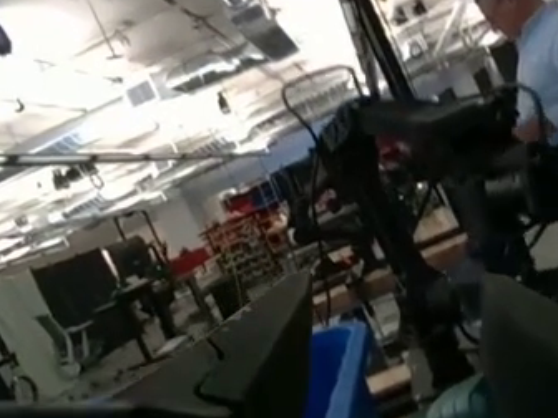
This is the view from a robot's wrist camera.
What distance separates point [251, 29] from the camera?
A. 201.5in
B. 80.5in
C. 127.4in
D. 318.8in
A

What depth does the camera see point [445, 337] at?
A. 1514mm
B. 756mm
B

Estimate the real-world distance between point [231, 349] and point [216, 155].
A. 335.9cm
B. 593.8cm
B

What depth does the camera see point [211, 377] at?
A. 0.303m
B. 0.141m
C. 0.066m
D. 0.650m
C

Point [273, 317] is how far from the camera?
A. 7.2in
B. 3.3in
B

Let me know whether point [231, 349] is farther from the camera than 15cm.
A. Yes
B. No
B

